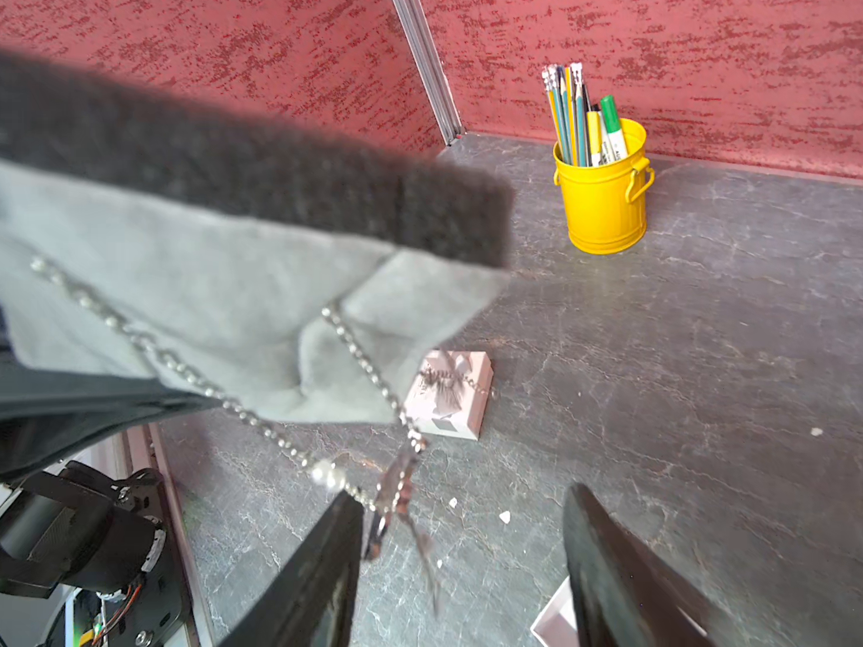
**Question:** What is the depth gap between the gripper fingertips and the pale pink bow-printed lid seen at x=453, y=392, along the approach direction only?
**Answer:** 23.3 cm

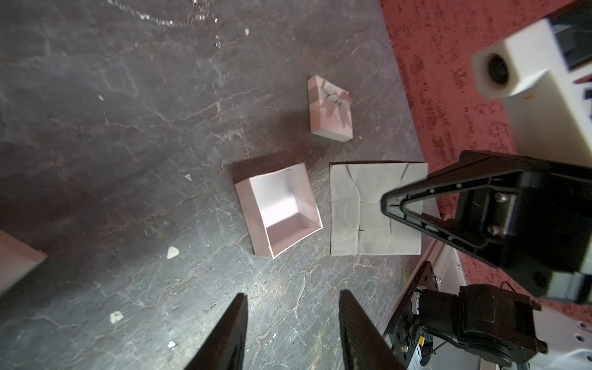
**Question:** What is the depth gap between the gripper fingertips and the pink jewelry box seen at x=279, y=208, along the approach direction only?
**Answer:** 13.9 cm

